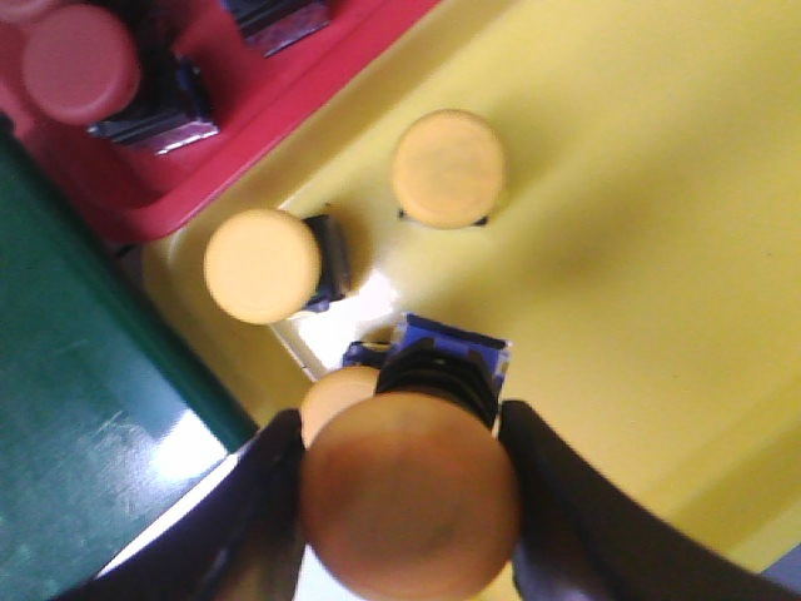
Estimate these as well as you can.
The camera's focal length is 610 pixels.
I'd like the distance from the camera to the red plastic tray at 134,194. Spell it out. Twenty-seven centimetres
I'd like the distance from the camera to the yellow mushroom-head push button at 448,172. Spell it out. Twenty centimetres
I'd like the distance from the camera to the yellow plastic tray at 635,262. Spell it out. Twenty-six centimetres
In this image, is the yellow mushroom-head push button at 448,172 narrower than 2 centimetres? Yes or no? No
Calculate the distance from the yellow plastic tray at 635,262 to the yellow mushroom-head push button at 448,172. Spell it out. Eleven centimetres
